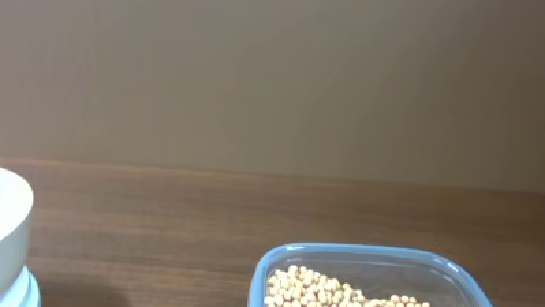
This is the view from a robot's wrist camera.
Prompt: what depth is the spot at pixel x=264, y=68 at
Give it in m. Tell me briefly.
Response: It's 0.585 m away.

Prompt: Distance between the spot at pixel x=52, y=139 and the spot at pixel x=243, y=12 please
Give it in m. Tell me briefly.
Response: The distance is about 0.318 m.

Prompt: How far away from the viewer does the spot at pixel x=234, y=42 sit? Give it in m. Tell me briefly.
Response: Roughly 0.573 m.

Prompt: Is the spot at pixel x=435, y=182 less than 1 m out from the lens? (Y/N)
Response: Y.

